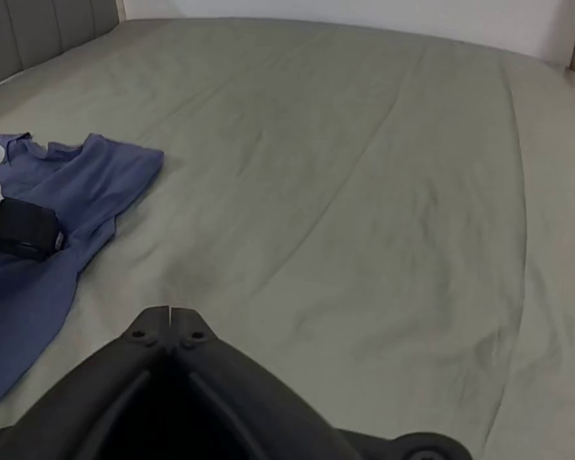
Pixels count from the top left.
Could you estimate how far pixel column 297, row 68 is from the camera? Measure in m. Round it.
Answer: 0.69m
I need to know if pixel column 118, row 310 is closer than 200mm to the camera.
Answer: no
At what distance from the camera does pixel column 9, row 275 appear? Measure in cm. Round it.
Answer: 28cm
